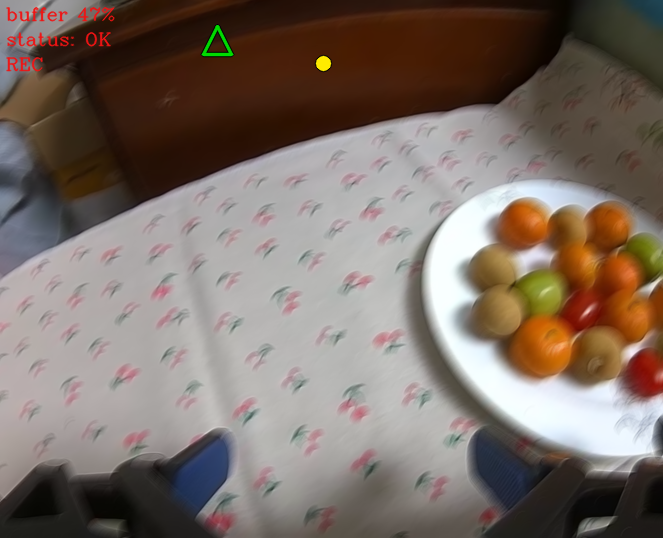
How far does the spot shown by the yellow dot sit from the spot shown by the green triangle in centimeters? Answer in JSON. {"answer_cm": 9.3}
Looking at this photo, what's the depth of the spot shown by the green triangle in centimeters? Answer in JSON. {"answer_cm": 31.8}
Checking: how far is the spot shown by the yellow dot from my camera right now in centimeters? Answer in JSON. {"answer_cm": 35.4}
